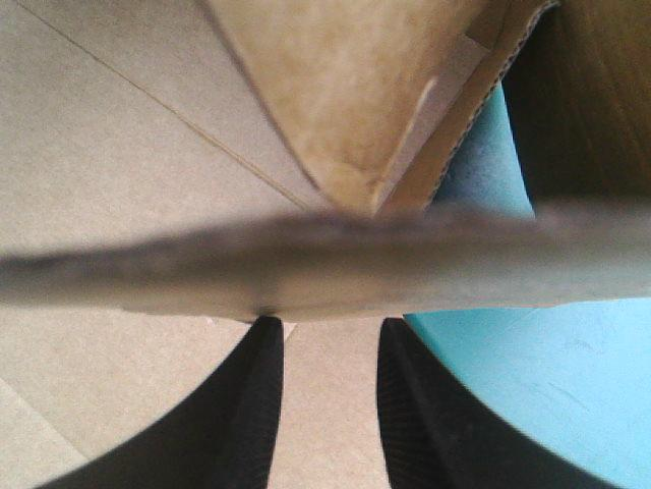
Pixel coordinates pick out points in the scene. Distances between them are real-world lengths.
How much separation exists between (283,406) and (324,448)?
2.7 cm

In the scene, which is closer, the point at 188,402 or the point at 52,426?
the point at 188,402

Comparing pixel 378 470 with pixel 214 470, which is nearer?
pixel 214 470

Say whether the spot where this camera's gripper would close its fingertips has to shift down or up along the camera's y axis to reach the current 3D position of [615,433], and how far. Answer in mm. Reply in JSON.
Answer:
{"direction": "down", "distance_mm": 53}

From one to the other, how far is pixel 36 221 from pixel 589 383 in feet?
0.911

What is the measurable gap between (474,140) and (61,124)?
208 millimetres

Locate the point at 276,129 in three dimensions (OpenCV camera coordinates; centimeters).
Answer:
(-2.2, -4.2, 23.1)

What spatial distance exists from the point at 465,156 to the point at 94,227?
0.188 metres

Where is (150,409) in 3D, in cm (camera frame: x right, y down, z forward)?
(-8.9, 9.6, 25.8)

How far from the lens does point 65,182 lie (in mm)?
266

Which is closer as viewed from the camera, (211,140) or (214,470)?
(214,470)

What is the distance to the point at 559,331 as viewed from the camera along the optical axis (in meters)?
0.207

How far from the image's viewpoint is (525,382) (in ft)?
0.693

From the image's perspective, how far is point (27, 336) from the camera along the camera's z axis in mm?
276

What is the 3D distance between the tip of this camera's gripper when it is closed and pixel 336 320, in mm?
107

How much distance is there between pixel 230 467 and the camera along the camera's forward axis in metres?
0.064

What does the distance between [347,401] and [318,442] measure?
0.081 ft

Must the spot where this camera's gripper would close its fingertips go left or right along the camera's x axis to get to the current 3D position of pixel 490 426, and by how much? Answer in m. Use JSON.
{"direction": "right", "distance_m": 0.024}

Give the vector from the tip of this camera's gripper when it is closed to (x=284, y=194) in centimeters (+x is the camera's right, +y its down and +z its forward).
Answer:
(-2.0, -4.5, 11.0)

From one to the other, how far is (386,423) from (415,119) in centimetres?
14.7

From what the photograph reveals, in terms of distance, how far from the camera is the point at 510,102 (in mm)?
205

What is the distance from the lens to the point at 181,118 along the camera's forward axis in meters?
0.247

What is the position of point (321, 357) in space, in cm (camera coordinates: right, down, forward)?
(-0.1, 6.3, 23.3)

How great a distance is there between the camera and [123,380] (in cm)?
26.1

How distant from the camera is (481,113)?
21.0 centimetres
